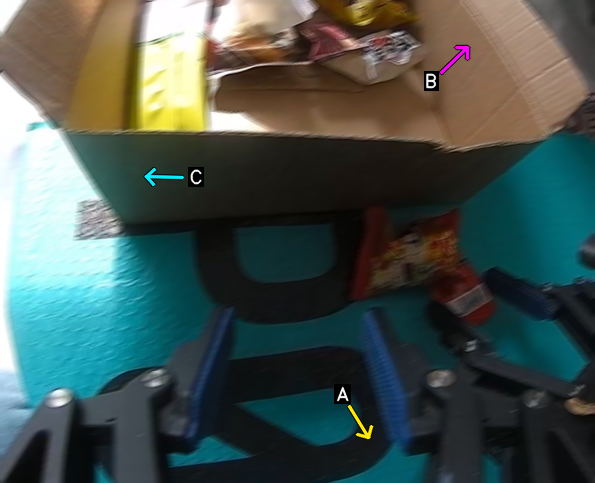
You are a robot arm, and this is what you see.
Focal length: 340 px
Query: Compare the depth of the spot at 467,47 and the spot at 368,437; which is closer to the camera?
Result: The spot at 368,437.
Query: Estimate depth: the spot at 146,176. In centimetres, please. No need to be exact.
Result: 12 centimetres.
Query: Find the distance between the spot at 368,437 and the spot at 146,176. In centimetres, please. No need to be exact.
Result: 17 centimetres.
